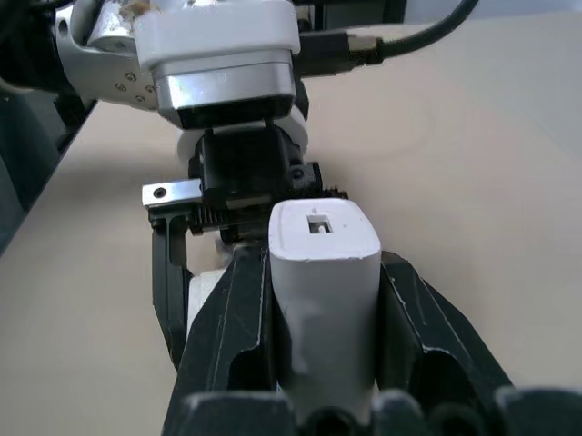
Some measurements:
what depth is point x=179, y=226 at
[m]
Maybe 0.151 metres.
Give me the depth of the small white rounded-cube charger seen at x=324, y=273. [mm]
The depth is 66 millimetres.
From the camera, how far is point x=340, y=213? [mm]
Approximately 82 millimetres.
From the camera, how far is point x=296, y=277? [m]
Approximately 0.066 metres.
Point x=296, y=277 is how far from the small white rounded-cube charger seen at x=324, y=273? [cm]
Looks like 0.5 centimetres.
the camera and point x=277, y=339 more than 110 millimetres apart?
No.
